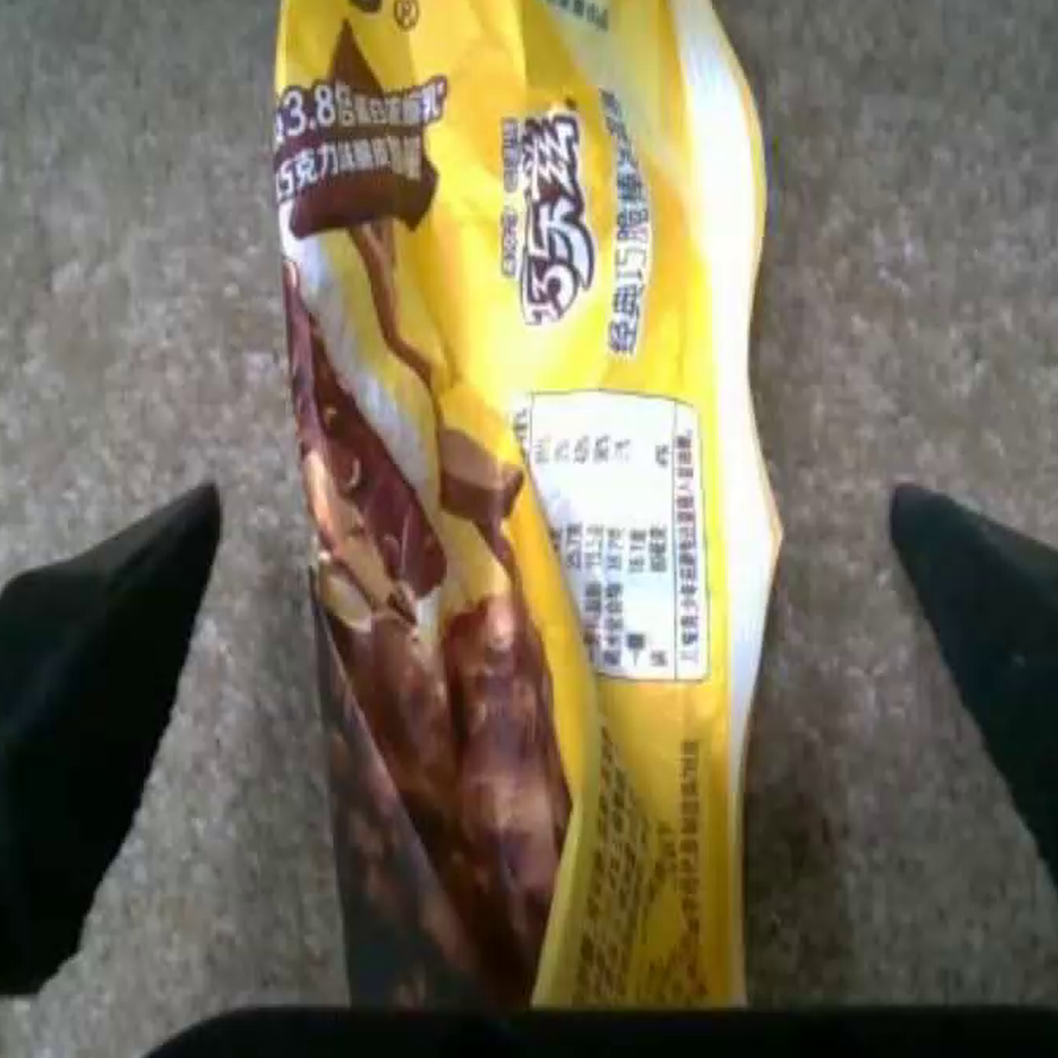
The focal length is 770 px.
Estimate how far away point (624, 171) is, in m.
0.121
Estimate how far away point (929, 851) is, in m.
0.111
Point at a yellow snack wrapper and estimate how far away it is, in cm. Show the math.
Pixel: (518, 152)
Edge pixels: (305, 478), (759, 457)
Apparent size = sqrt((759 - 305)^2 + (478 - 457)^2) = 454 px
True size ≈ 6.6 cm
Distance = focal length * true size / apparent size = 770 * 6.6 / 454 = 11.2 cm
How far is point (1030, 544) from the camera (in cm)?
9.6
